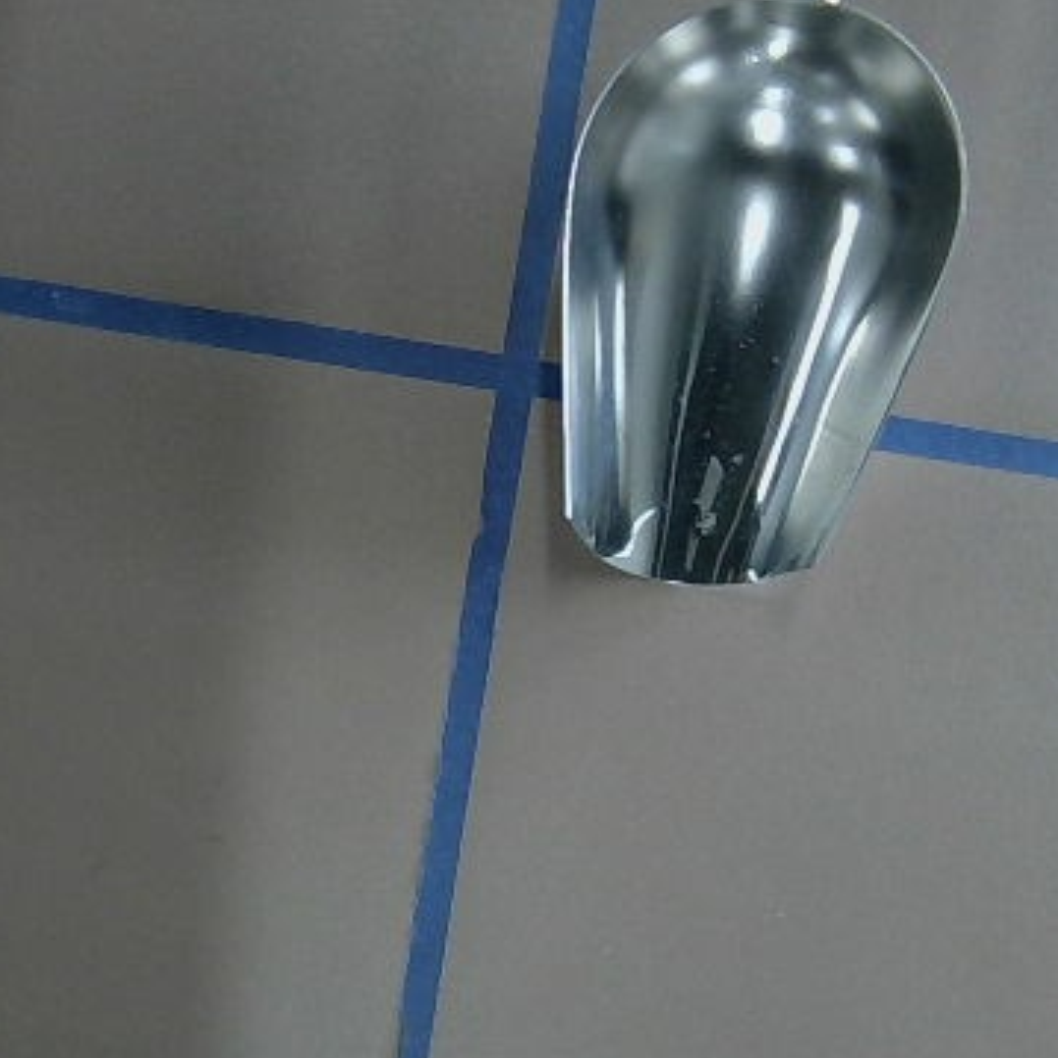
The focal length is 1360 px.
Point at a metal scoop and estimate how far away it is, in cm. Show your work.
Pixel: (755, 293)
Edge pixels: (572, 169), (935, 290)
Size in pixels = √((935 − 572)² + (290 − 169)²) = 383 px
Physical size ≈ 9.5 cm
Distance = focal length × physical size / size in pixels = 1360 × 9.5 / 383 = 33.7 cm
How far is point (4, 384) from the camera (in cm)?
36.4
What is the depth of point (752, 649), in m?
0.376
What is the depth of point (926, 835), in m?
0.380
